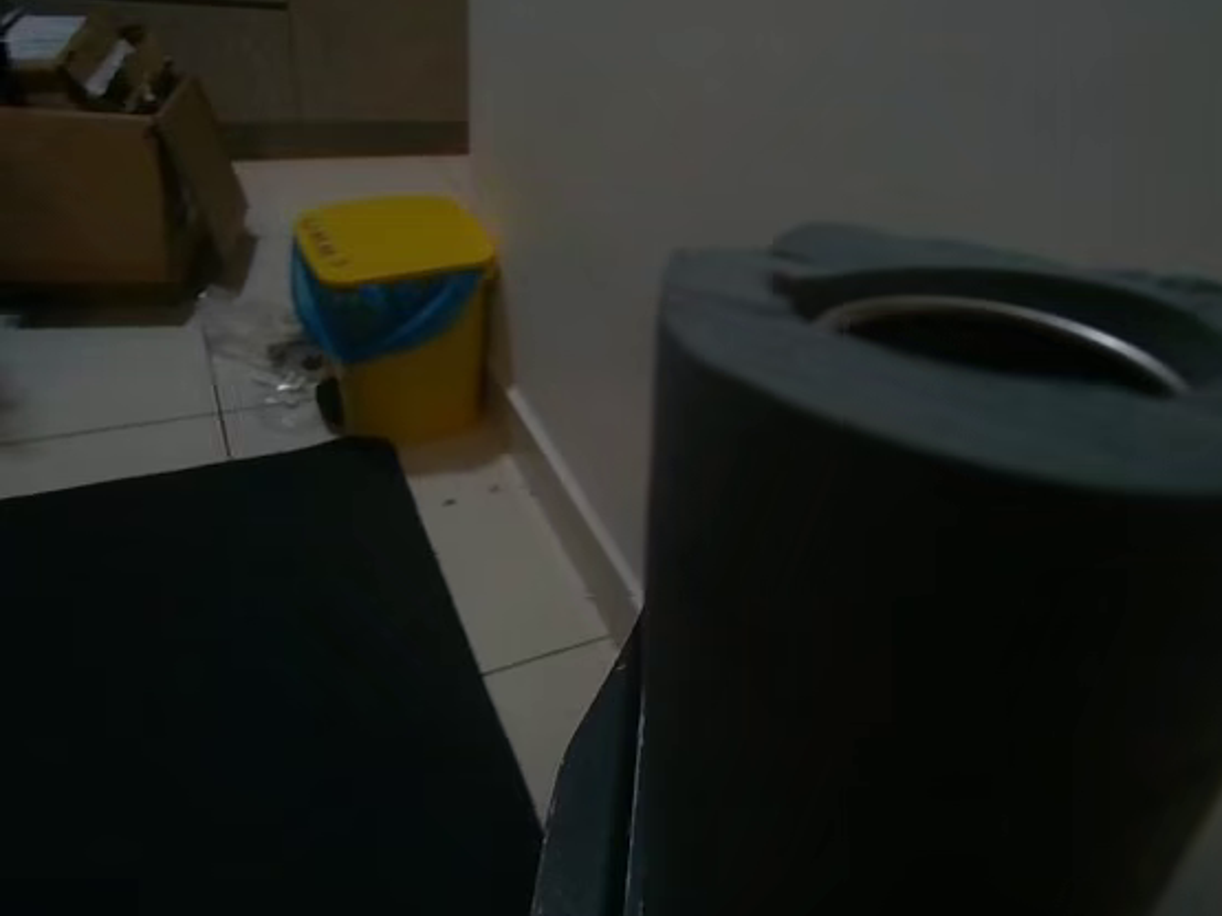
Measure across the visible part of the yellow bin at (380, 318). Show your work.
Physical span ≈ 22.7 cm
Opposite edges: (298, 318), (489, 318)
Span in the image = 489 − 298 = 191 px
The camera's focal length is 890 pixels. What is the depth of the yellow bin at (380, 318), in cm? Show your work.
Depth = focal length × physical span / span in the image = 890 × 22.7 / 191 = 105.8 cm
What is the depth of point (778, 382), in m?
0.078
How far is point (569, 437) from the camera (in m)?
1.016
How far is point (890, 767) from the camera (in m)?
0.074
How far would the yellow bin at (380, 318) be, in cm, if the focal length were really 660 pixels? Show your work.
Depth = focal length × physical span / span in the image = 660 × 22.7 / 191 = 78.4 cm
